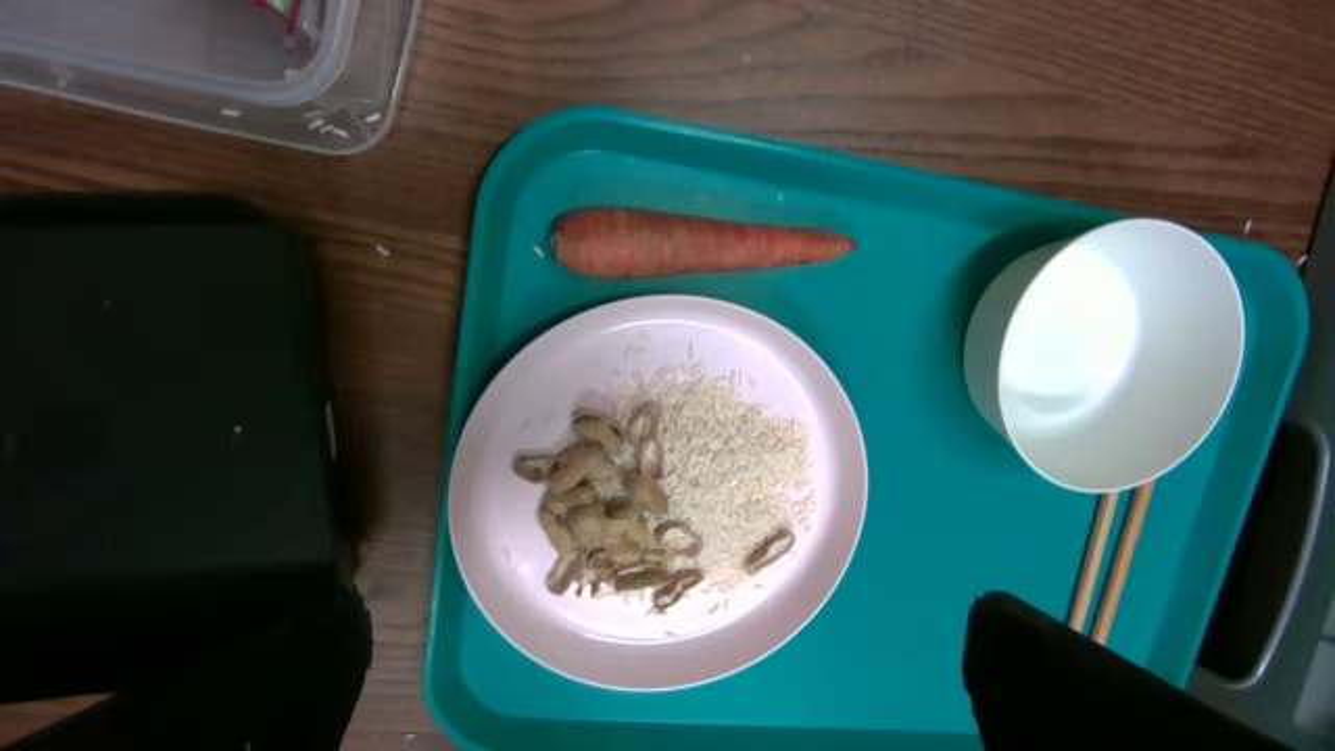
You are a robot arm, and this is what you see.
1. What size is the carrot located at (622,243) along its longest edge? I need it in metres.
0.13 m
2. how wide would u say the white plate located at (618,647) is
I need it in metres.
0.19 m
3. In this picture, how far from the camera is the white plate located at (618,647)? I need it in metres.
0.32 m
4. width of the carrot located at (622,243)? I need it in metres.
0.02 m
